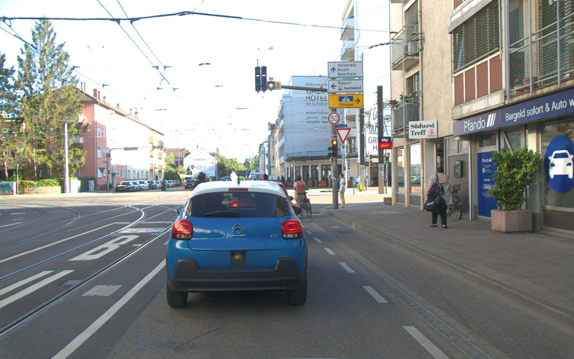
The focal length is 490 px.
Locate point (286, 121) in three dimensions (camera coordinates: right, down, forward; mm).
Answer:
(-44, -8318, 74145)

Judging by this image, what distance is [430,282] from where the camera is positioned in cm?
717

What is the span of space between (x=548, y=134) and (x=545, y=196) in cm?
139

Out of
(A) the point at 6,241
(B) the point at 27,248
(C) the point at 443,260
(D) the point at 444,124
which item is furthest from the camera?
(D) the point at 444,124

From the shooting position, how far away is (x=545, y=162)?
11.4 m

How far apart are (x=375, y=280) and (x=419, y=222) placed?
7.42 meters

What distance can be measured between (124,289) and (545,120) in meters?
9.86

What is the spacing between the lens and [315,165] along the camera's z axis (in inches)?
2829

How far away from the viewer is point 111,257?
9.74 meters

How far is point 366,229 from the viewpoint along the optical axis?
14.4 meters

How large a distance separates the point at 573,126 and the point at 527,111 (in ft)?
10.9

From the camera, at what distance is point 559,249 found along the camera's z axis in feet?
28.8

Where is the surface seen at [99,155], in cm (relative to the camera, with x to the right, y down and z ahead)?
(-2682, -329, 7005)

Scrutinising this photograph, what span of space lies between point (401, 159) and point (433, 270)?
1545 centimetres

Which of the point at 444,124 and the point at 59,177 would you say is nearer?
the point at 444,124

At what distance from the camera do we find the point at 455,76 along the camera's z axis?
1459cm

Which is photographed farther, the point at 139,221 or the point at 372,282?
the point at 139,221

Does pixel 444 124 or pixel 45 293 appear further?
pixel 444 124

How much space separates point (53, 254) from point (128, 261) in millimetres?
2220

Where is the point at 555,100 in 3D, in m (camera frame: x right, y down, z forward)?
(5.53, -1.54, 10.03)

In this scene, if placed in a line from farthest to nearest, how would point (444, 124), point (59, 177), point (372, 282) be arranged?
point (59, 177) > point (444, 124) > point (372, 282)

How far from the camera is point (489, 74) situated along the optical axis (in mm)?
12504

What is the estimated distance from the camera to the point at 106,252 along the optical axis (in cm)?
1036
